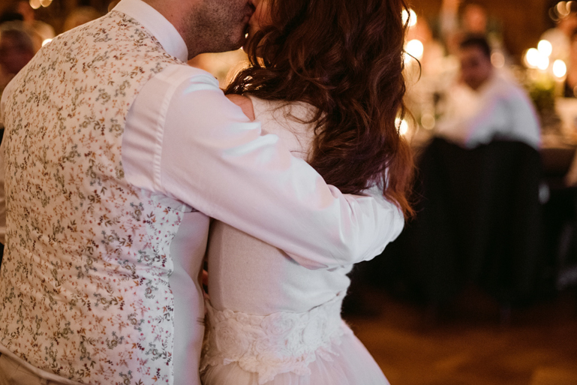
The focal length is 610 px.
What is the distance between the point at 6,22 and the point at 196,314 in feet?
14.6

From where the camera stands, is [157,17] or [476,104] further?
[476,104]

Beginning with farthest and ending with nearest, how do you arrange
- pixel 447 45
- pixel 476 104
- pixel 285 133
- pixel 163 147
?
1. pixel 447 45
2. pixel 476 104
3. pixel 285 133
4. pixel 163 147

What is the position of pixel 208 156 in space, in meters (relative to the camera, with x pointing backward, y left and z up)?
(-0.94, 0.12, 0.06)

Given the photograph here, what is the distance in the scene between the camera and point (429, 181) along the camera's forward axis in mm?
3291

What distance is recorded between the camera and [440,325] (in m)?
3.41

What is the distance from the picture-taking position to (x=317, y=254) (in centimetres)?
103

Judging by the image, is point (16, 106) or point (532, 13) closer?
point (16, 106)

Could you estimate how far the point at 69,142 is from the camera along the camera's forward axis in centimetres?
100

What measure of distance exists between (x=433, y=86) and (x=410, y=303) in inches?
94.7

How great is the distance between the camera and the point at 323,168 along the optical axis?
1.14m

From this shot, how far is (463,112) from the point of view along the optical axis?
4699 millimetres

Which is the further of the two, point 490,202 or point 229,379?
point 490,202

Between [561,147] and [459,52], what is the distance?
1.01 m

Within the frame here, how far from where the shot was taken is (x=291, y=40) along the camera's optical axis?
3.79 ft

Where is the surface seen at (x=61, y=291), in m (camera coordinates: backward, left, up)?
(-1.03, 0.38, -0.16)

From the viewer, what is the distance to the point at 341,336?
4.22 ft

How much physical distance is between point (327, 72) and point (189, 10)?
0.96 ft

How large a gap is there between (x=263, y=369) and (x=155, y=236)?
34cm

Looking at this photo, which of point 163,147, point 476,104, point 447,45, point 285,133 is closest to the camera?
point 163,147

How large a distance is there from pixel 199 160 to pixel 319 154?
28 centimetres

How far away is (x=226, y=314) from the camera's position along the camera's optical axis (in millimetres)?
1167

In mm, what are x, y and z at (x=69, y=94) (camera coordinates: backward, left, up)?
(-1015, 360, 162)
